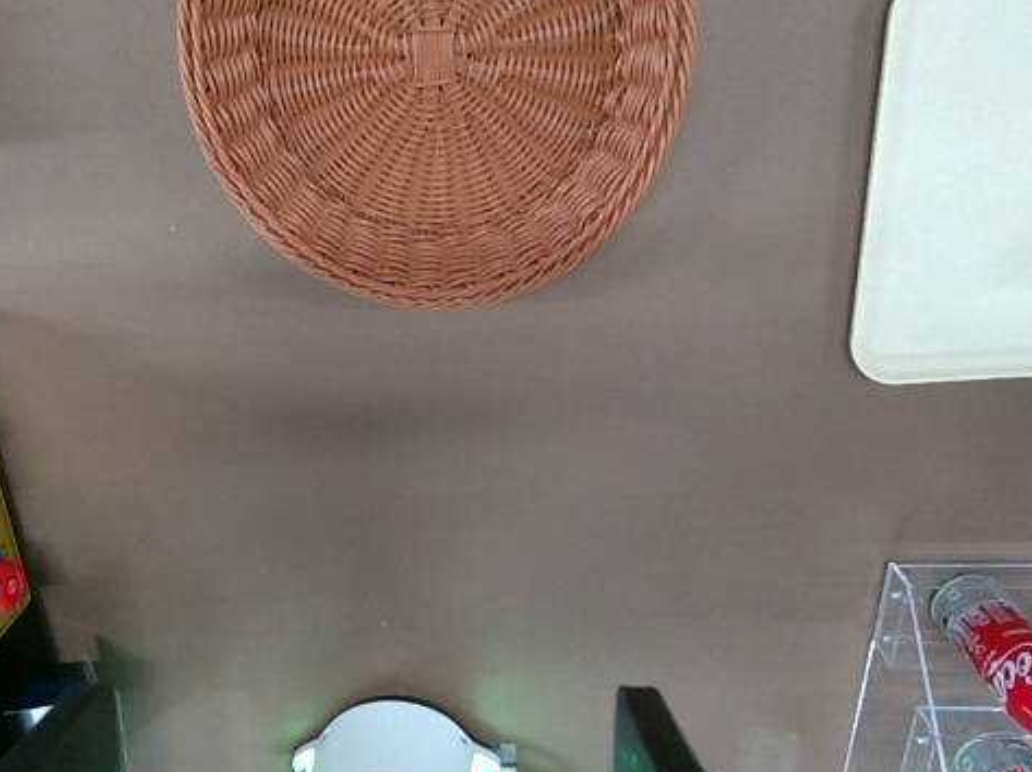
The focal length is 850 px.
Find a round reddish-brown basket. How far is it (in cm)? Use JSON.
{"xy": [437, 83], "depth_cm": 52.0}
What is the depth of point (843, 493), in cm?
63.1
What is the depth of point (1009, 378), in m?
0.585
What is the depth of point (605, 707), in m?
0.733
